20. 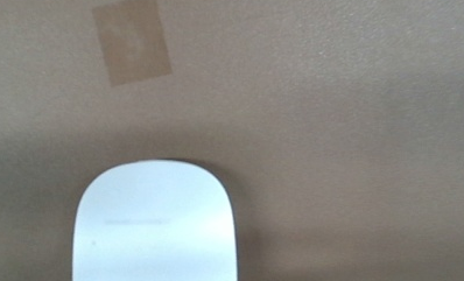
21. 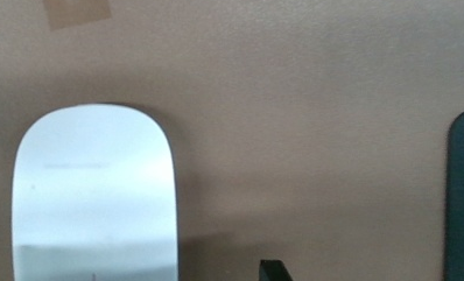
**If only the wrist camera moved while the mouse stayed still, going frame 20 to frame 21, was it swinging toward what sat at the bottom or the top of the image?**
The bottom.

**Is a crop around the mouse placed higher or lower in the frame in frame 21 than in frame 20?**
Higher.

